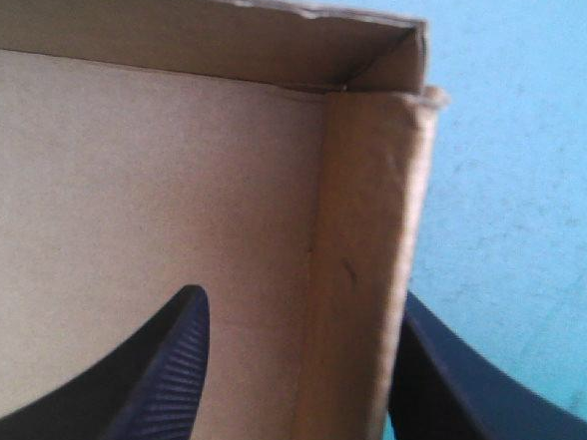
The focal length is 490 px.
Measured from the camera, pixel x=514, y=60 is 184 mm away.
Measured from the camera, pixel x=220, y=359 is 200 mm away.
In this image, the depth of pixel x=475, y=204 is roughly 193 mm.
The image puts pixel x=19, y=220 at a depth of 186 mm.
